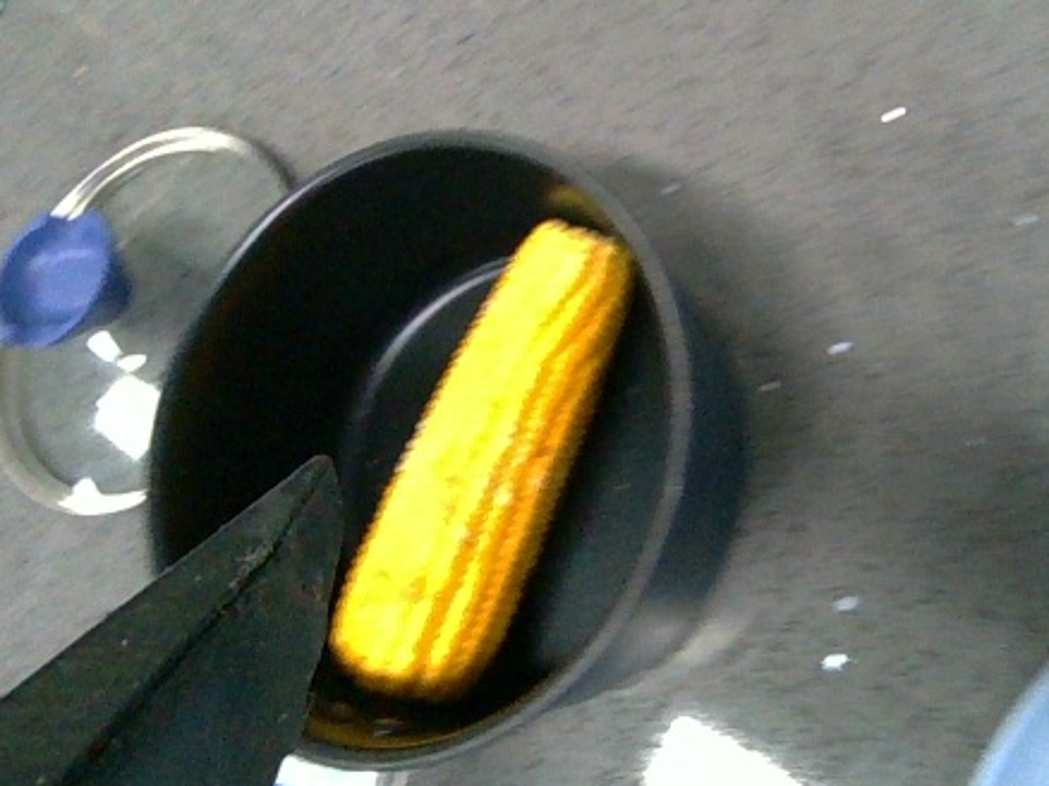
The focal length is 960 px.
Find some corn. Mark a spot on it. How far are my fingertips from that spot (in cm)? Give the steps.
Where the fingertips would meet: pixel (708, 483), depth ≈ 10.0 cm
Corn: pixel (458, 530), depth ≈ 28.6 cm
Forward = object depth - fingertip depth = 28.6 - 10.0 = 18.6 cm
Right of the fingertips ≈ -6.0 cm
Down from the fingertips ≈ 5.6 cm
Distance = √(forward² + right² + down²) = √(18.6² + (-6.0)² + 5.6²) = 20.3 cm
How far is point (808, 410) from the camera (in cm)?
30.7
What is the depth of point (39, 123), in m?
0.512
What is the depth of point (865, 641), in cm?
28.0
